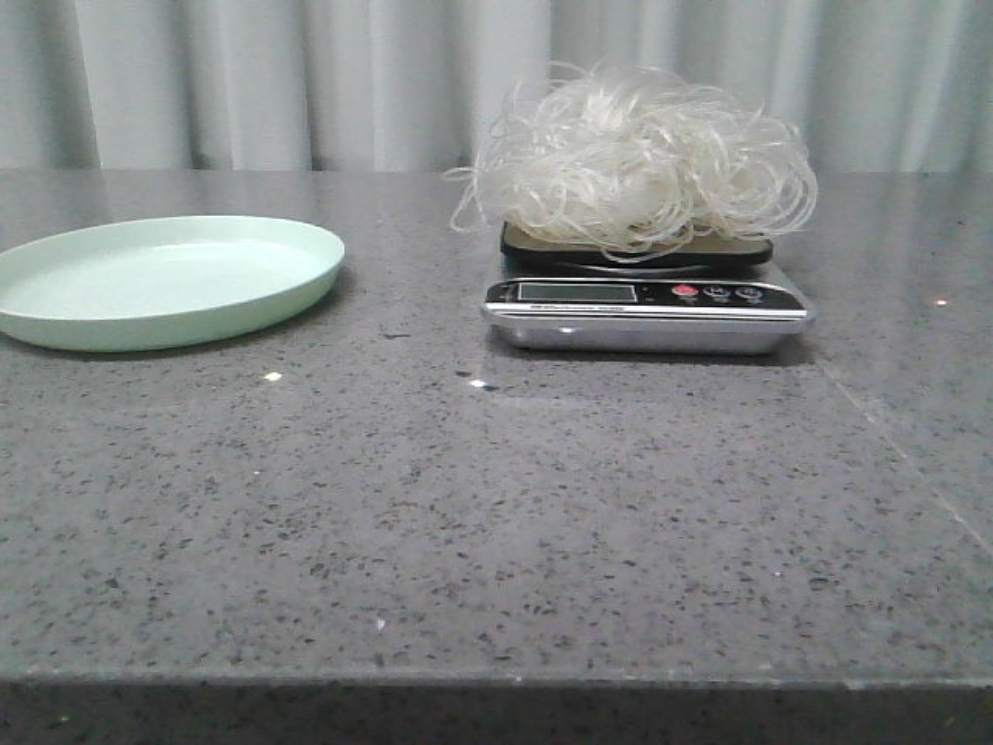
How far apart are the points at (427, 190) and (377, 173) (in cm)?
5.3
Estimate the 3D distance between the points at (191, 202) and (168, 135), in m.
0.069
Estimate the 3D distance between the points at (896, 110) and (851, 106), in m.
0.044
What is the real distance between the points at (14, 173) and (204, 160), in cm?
18.1
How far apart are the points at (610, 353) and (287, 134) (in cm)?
54.2
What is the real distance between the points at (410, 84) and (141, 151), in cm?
27.8
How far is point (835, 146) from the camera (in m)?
0.822
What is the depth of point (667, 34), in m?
0.718
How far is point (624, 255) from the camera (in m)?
0.365
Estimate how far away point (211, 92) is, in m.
0.803
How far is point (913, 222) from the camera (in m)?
0.778
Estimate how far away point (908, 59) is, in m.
0.764
